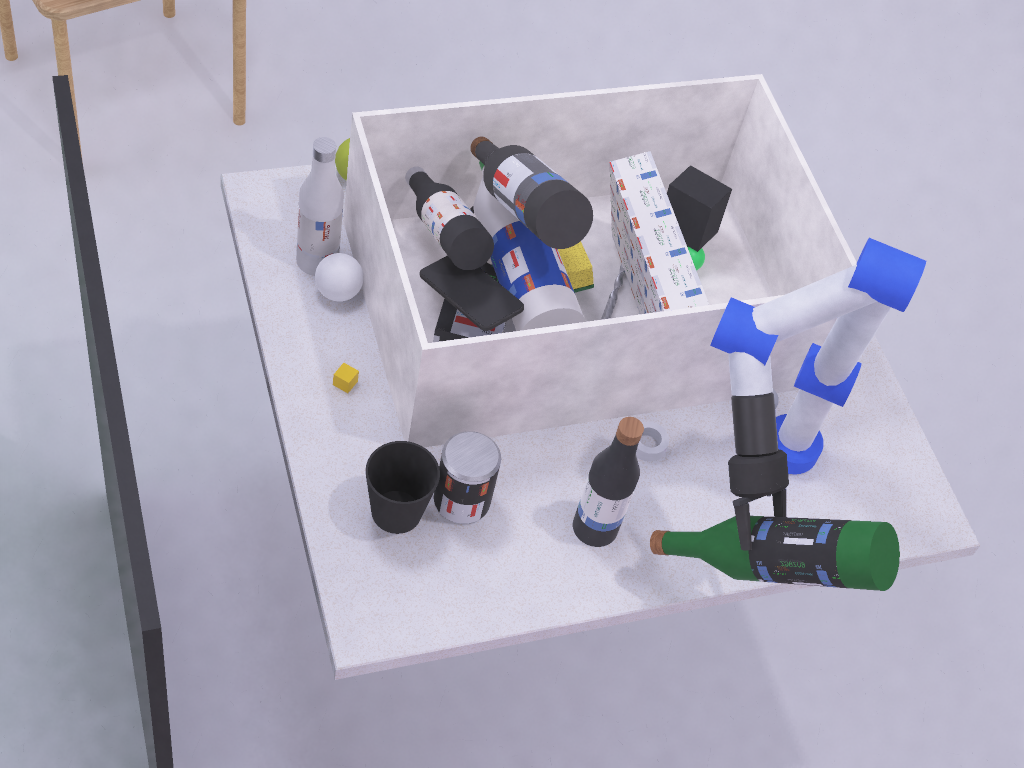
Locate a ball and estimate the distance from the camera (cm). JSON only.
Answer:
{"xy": [339, 277], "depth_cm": 212.9}

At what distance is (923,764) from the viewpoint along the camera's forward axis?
282.7 cm

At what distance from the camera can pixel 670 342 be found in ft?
6.599

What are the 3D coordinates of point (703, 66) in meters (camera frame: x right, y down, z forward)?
(0.469, -0.778, 3.837)

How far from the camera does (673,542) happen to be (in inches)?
74.22

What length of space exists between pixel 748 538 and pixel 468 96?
2094 mm

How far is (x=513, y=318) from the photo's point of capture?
2.021 meters

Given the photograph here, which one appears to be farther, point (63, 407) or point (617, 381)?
point (63, 407)

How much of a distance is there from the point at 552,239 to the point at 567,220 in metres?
0.029

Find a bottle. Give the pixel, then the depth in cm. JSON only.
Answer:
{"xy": [319, 209], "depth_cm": 208.9}

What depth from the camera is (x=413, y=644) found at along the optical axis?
1891mm

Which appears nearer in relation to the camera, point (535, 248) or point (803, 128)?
point (535, 248)

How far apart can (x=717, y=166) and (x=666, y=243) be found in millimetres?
366

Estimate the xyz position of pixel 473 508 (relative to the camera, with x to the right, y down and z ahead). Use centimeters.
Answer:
(-4.8, 15.6, 196.6)

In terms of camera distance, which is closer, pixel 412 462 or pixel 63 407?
pixel 412 462

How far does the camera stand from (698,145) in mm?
2328

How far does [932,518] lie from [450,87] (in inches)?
75.90

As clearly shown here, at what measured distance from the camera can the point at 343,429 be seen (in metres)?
2.057

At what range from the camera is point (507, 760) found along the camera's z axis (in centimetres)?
272.0
